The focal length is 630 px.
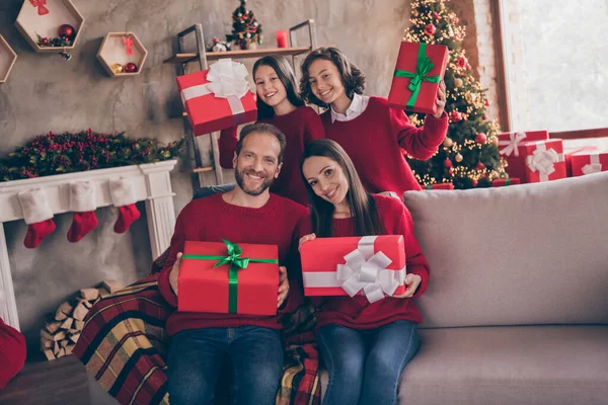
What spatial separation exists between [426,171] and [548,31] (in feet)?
5.49

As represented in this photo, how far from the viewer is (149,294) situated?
226 cm

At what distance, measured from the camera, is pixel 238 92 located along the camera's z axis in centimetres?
251

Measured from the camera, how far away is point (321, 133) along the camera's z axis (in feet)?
8.77

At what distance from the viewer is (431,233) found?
7.37 feet

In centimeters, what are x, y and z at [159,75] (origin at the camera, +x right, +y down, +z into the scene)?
(-97, -86, 427)

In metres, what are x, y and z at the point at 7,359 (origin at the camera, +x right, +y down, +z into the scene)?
(-1.24, 0.66, 2.64)

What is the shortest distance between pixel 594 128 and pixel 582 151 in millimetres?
681

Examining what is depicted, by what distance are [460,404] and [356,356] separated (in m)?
0.33

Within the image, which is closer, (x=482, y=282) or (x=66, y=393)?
(x=482, y=282)

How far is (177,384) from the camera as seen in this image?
1862 mm

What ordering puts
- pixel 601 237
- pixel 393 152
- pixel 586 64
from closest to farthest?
pixel 601 237 < pixel 393 152 < pixel 586 64

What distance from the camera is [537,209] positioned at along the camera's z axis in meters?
2.16

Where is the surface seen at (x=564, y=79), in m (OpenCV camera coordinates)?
(2.18, -1.03, 5.28)

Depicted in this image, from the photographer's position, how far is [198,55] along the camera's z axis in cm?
417

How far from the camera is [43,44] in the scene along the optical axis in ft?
12.3

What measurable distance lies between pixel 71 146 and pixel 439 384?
2.73 m

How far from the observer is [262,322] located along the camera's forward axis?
210cm

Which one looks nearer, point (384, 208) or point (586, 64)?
point (384, 208)

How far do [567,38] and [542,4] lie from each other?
362 millimetres

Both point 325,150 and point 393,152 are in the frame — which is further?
point 393,152

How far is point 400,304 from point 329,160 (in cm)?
54

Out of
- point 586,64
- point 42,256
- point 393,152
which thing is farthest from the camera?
point 586,64
